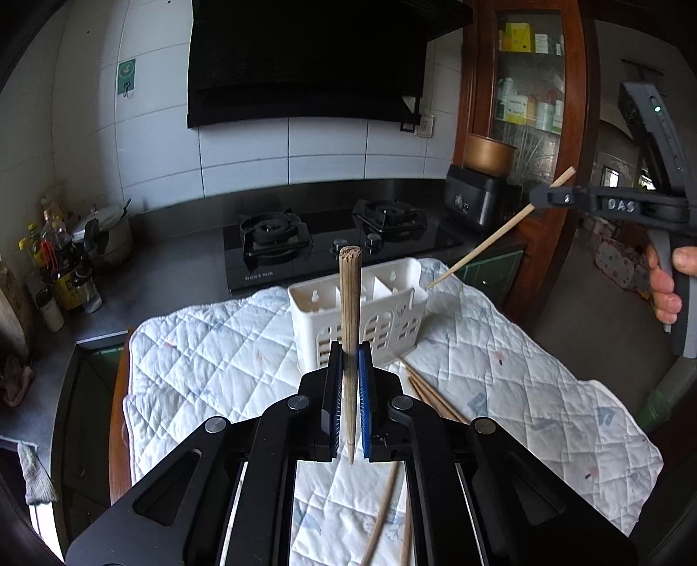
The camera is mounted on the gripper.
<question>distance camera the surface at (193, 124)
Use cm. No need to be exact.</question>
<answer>64 cm from the camera.</answer>
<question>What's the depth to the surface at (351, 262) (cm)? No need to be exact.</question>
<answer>About 10 cm from the camera.</answer>
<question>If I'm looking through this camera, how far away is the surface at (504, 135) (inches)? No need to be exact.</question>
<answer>The camera is 39 in from the surface at (504, 135).</answer>
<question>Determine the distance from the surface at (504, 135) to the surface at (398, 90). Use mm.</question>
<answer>About 559 mm.</answer>
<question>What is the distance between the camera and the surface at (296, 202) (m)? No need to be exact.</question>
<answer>That's 1.00 m.</answer>
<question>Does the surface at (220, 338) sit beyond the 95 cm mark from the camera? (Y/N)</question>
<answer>N</answer>
